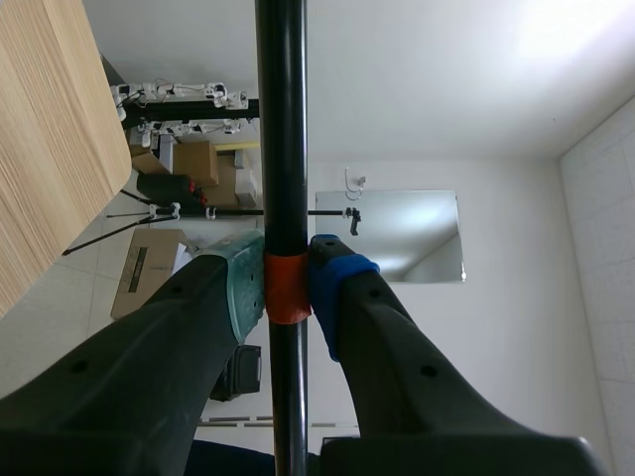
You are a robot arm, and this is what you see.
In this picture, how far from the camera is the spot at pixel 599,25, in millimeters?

The camera is 1425 millimeters from the spot at pixel 599,25.

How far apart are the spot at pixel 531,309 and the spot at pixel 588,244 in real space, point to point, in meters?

~0.49 meters

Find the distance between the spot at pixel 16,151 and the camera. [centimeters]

About 36 centimeters.

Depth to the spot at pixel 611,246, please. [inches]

It's about 79 inches away.

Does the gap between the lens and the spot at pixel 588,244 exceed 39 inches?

Yep.

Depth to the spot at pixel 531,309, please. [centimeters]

225 centimeters from the camera.

